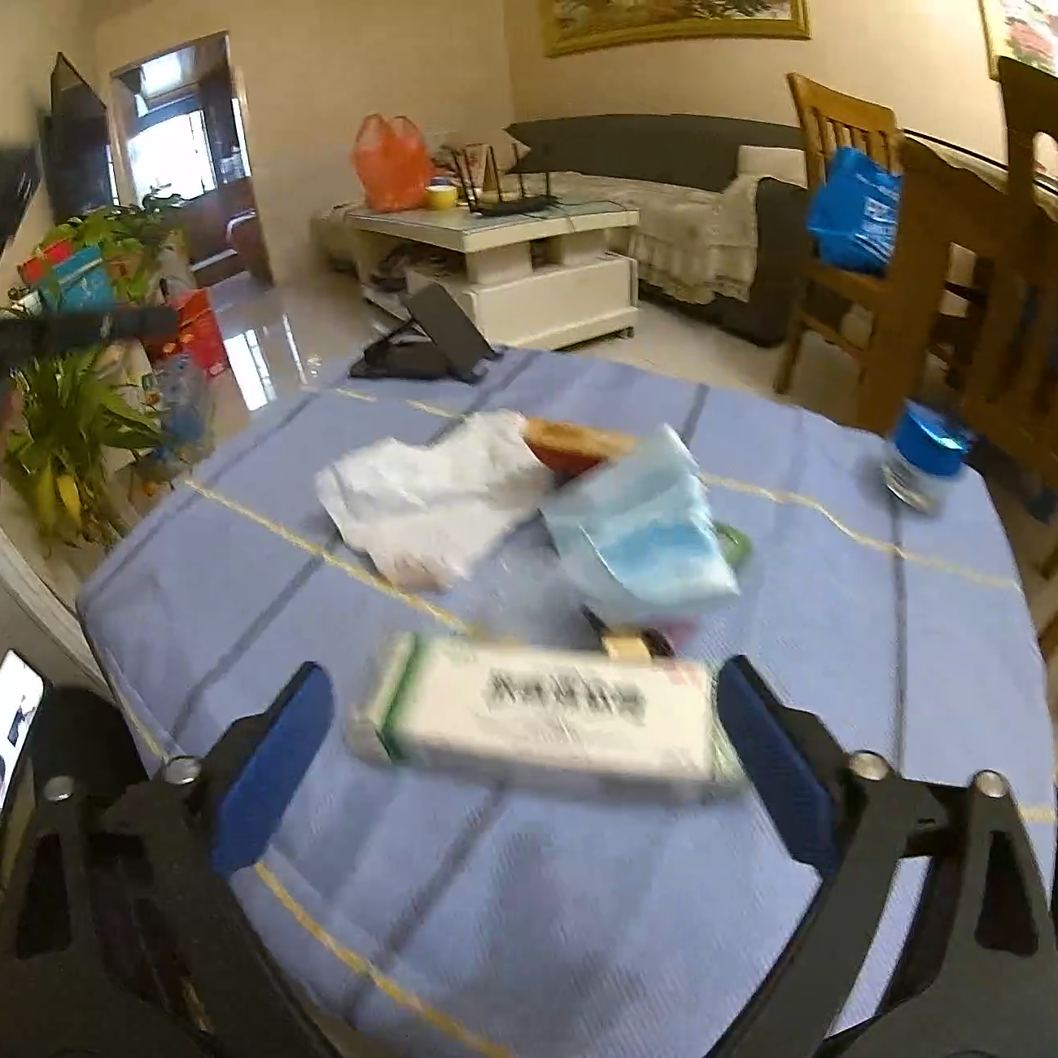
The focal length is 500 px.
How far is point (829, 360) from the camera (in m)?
1.392
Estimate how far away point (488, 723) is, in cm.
17.6
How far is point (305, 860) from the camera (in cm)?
15.6
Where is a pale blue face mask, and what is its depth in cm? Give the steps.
Position in the image: (631, 531)
Endpoints: (561, 564), (709, 510)
Apparent size = sqrt((709 - 561)^2 + (564 - 510)^2) = 158 px
Actual size ≈ 7.2 cm
Depth = focal length * actual size / apparent size = 500 * 7.2 / 158 = 22.8 cm
